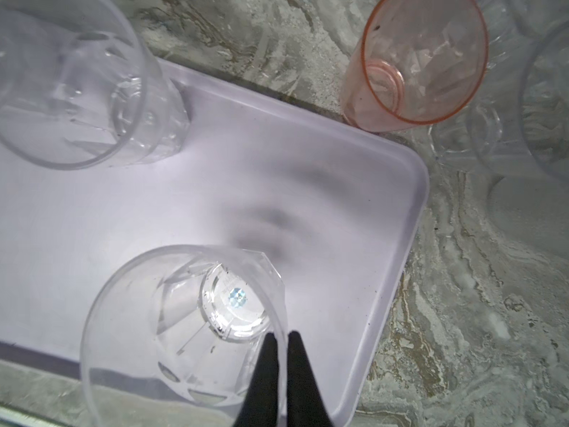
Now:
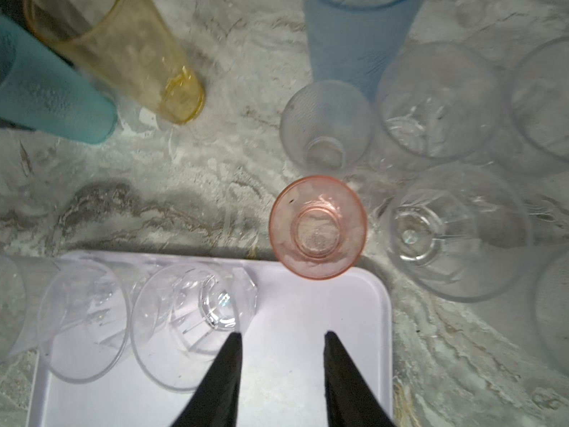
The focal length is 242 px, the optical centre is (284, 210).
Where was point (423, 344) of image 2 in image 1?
[436, 241]
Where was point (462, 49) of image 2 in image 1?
out of view
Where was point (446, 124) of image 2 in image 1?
[546, 17]
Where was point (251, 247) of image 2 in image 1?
[286, 93]
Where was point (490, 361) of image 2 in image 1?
[485, 267]
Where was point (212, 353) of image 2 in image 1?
[217, 203]
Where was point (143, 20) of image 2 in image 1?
out of view
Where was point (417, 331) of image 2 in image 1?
[435, 228]
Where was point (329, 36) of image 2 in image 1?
out of view
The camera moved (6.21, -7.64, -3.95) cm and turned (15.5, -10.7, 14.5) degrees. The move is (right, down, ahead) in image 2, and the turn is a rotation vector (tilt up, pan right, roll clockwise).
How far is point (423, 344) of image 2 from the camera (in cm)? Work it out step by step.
Same point in image 1: (436, 241)
Lens distortion: small, but non-square pixels can throw off triangulation
Depth by eye ≈ 22.8 cm
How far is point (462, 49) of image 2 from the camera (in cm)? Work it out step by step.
Same point in image 1: out of view, so can't triangulate
Depth by eye ≈ 26.2 cm
